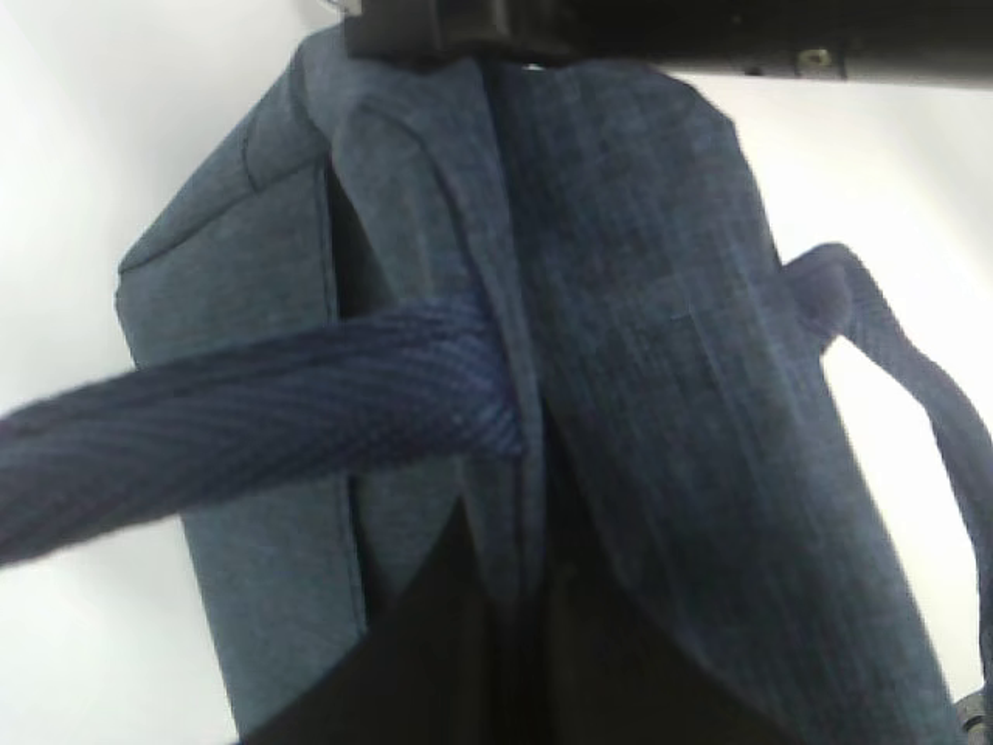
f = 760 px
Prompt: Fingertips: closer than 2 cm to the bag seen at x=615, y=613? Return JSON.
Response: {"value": false}

